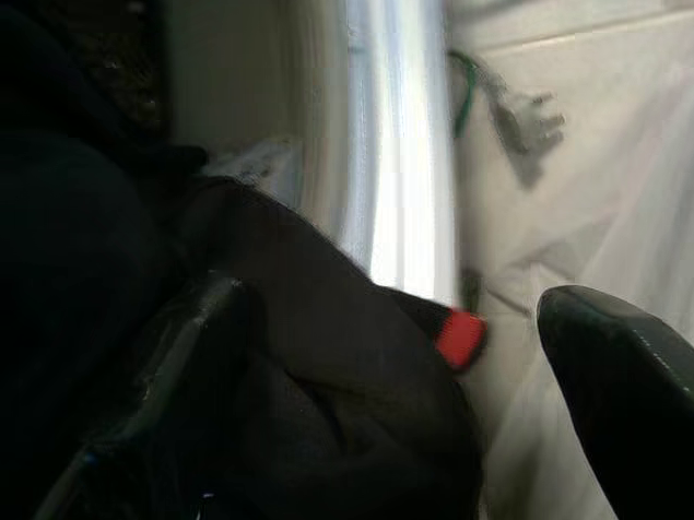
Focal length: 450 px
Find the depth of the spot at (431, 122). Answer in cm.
21 cm
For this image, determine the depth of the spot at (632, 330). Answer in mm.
70 mm
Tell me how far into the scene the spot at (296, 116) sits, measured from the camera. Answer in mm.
202 mm
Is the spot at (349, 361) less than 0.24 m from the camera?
yes
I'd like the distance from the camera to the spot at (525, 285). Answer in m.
0.42 m
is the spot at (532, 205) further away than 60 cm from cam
no
